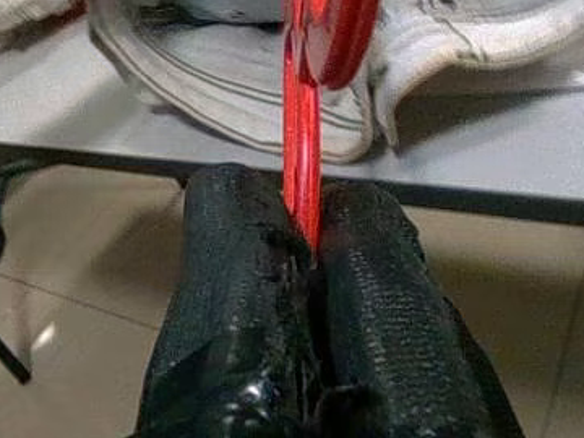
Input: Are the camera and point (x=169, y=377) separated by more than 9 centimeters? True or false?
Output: False.
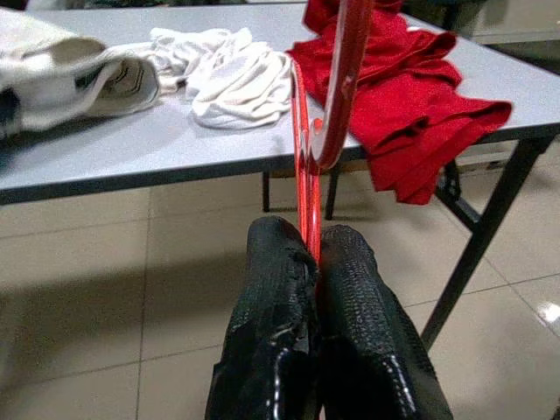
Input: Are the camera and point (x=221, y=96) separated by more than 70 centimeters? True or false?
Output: False.
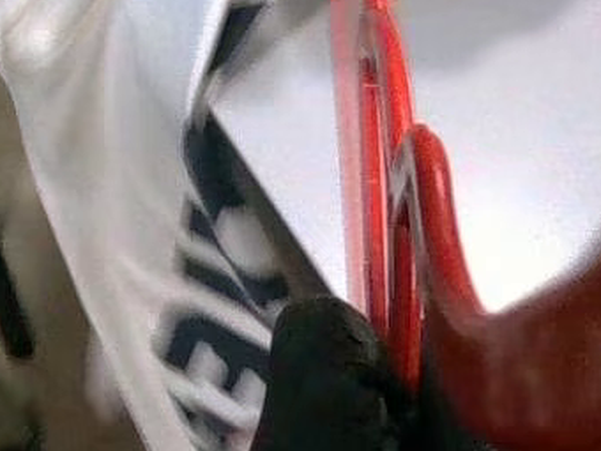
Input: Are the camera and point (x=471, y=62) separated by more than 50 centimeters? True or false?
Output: False.
